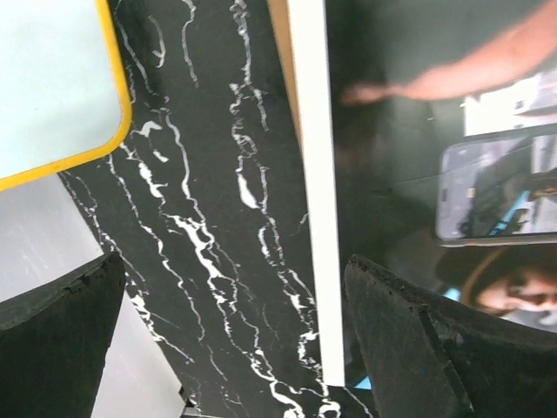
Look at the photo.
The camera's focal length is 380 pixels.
the point at [39, 117] camera distance (millimeters): 181
more distant of the point at [217, 353] / the point at [542, 248]: point at [217, 353]
spatial distance the point at [531, 75] to the point at [39, 117] (millimeters): 240
the point at [542, 248] → the point at [217, 353] length (millimeters): 273
viewer distance to the point at [31, 380] (millimeters): 76
lens-to-point at [100, 57] distance (millimeters): 192
